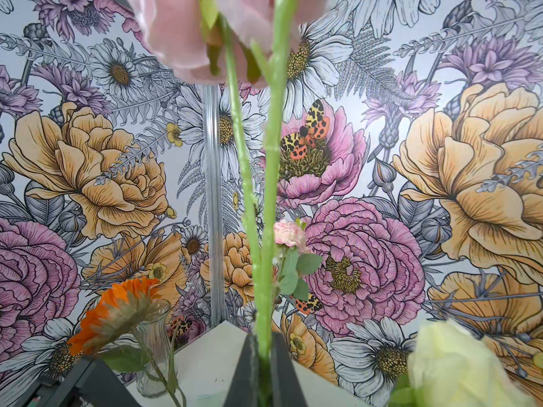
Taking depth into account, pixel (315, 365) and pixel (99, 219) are 72.5 cm apart.
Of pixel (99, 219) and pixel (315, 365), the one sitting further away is pixel (315, 365).
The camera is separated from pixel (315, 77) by 60.7 cm.
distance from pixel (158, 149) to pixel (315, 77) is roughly 48.5 cm
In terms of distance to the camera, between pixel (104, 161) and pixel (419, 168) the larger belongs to pixel (104, 161).
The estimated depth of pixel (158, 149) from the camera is 68.5 cm.
